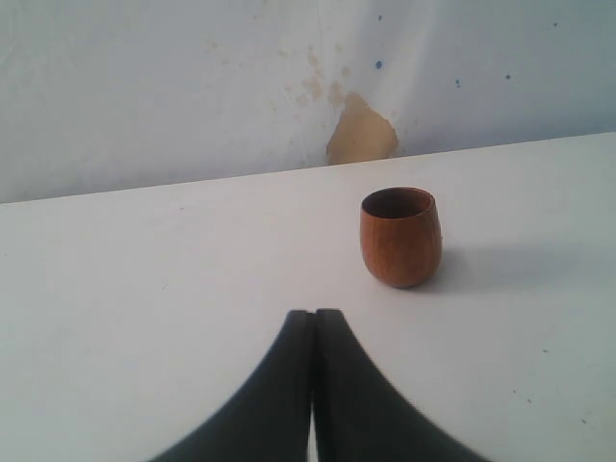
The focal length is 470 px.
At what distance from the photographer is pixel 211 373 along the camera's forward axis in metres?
0.377

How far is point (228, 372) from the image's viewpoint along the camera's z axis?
0.375 meters

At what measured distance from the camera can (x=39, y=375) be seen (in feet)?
1.336

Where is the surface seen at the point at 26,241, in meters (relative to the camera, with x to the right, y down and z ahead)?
(-0.395, 0.044, 0.674)

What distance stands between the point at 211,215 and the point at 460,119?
41.0cm

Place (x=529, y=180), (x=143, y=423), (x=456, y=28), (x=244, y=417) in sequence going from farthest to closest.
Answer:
(x=456, y=28) > (x=529, y=180) > (x=143, y=423) > (x=244, y=417)

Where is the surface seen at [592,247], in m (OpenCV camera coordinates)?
(0.268, 0.036, 0.450)

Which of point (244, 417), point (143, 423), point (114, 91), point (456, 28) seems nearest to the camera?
point (244, 417)

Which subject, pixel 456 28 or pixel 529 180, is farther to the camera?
pixel 456 28

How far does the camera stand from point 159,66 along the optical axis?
28.45 inches

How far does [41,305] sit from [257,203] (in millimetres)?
288

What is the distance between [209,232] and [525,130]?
20.06 inches

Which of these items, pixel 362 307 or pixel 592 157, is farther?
pixel 592 157

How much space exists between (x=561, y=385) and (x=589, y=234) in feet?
0.681

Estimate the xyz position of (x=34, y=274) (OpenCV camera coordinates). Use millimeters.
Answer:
(-328, 78, 576)

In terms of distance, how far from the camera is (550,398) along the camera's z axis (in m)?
0.312

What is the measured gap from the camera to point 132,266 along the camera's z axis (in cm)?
55.9

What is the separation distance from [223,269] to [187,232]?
12.5 centimetres

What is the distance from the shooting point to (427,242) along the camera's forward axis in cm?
41.1

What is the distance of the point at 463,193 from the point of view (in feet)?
1.955

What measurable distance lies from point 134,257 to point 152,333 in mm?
167

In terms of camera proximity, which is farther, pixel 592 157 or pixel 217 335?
pixel 592 157

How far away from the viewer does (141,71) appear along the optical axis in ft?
2.385
